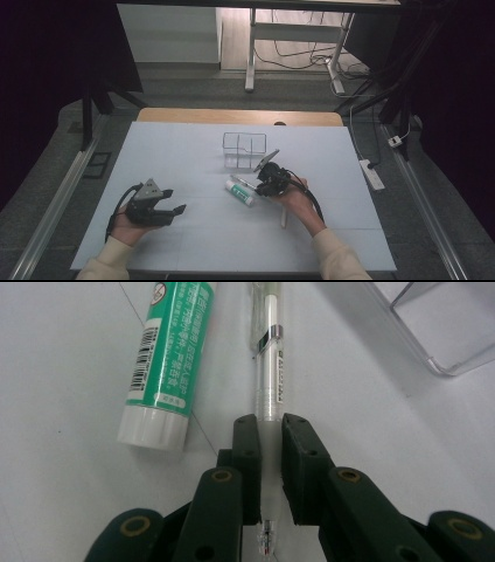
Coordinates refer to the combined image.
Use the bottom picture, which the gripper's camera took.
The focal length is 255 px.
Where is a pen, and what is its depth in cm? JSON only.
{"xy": [270, 369], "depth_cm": 9.4}
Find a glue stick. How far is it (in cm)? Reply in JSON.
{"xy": [166, 357], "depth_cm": 9.4}
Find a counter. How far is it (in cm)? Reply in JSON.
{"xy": [70, 475], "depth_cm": 11.4}
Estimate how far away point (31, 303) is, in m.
0.129
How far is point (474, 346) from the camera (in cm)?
11.7
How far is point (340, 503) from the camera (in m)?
0.060
